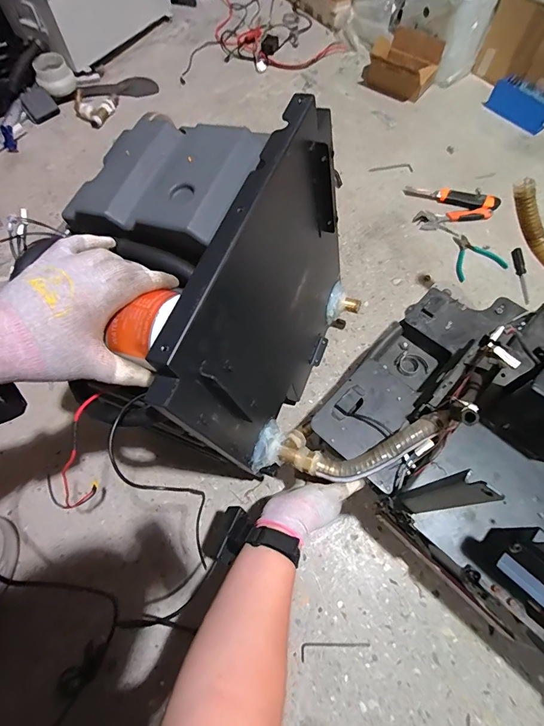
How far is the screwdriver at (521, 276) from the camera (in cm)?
83.1
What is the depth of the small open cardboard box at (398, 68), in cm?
108.3
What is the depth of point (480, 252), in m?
0.850
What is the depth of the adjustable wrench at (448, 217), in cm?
89.6
